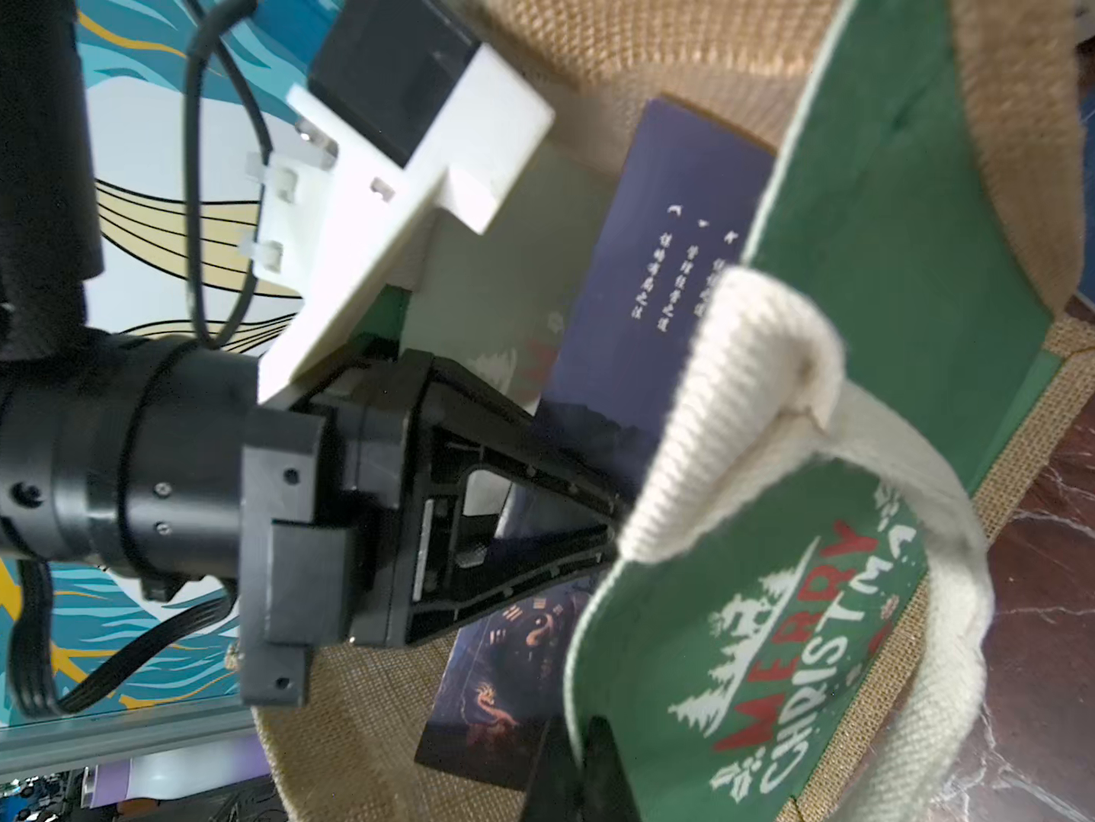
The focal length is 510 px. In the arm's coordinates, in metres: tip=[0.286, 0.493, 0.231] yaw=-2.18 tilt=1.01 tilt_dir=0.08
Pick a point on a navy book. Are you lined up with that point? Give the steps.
Navy book: pixel (696, 173)
Where the gripper would land if lowered straight down: (776, 688)
Error right in the image ≈ 0.020 m, ignoring height (the point only appears left of the landing spot because of the viewpoint)
Error up in the image ≈ 0.114 m
Image right, in the arm's axes = (cos(yaw), sin(yaw)) = (cos(-2.18), sin(-2.18)) = (-0.572, -0.820)
Image up, in the arm's axes = (-sin(yaw), cos(yaw)) = (0.820, -0.572)
Move = error right · image right + error up · image up = 0.020 · (-0.572, -0.820) + 0.114 · (0.820, -0.572) = (0.082, -0.082) m
Goal = tip + move = (0.286, 0.493) + (0.082, -0.082) = (0.368, 0.411) m
Length of the move = √(0.082² + (-0.082)²) = 0.116 m
Lined up (within 0.02 m)? 0.116 ≥ 0.02, so no
